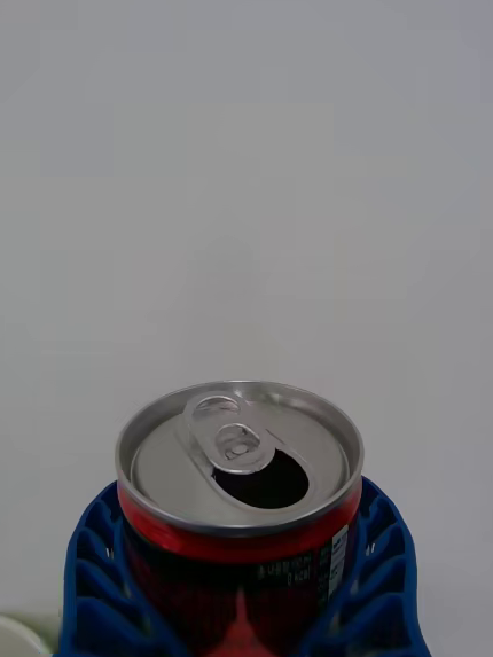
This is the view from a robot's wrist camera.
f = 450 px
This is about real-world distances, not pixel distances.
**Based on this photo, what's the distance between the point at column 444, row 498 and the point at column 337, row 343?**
Approx. 147 mm.

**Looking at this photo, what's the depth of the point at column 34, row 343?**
Approx. 241 mm.

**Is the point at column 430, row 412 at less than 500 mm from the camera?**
Yes.

